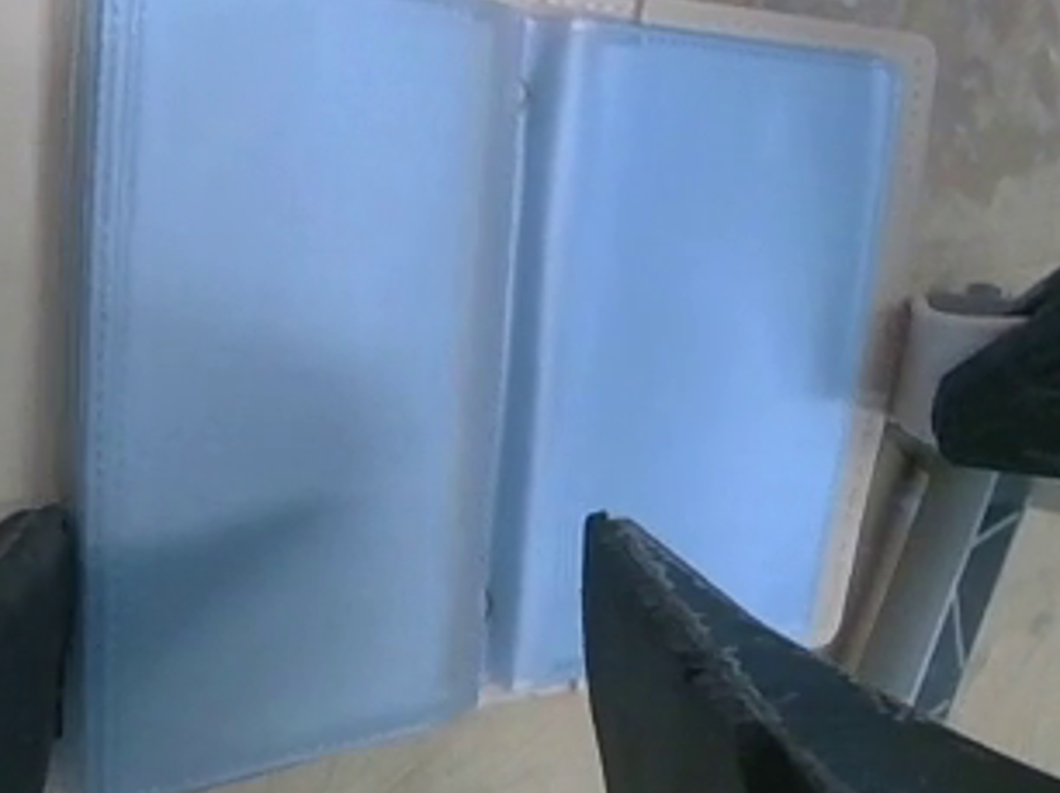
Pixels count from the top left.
The card holder located at (455,275) appears at a camera distance of 17.2 cm.
To fit around the card holder located at (455,275), the fingers should spread 9.5 cm.
